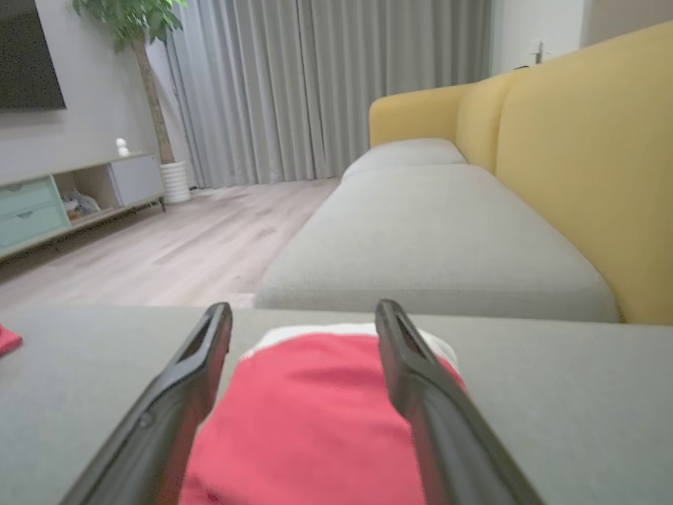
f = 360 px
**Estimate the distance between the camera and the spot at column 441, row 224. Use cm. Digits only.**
72

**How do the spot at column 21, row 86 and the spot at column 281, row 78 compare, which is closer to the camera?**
spot at column 21, row 86

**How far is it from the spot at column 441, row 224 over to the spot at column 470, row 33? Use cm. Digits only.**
316

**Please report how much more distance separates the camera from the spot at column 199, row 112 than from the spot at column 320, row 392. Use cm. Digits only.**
353

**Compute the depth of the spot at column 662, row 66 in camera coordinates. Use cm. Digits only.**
52

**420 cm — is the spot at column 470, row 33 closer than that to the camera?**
Yes

